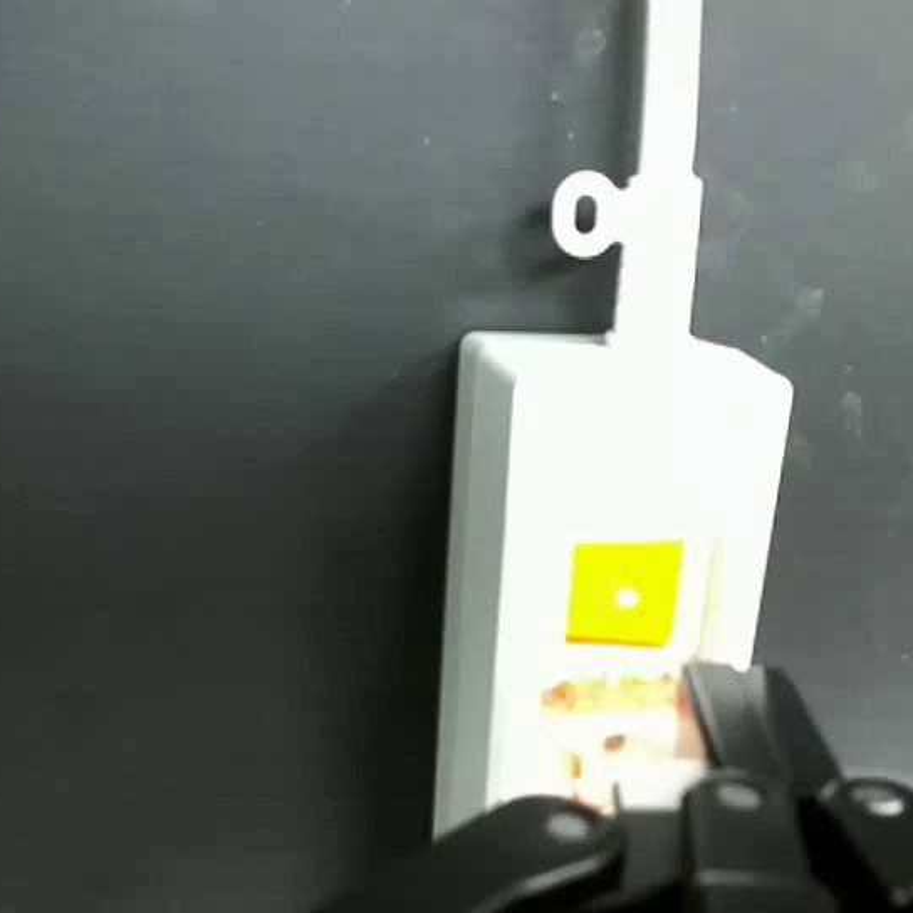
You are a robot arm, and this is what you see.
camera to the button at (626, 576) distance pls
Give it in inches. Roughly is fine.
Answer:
9
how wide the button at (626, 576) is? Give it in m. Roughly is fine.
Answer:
0.02
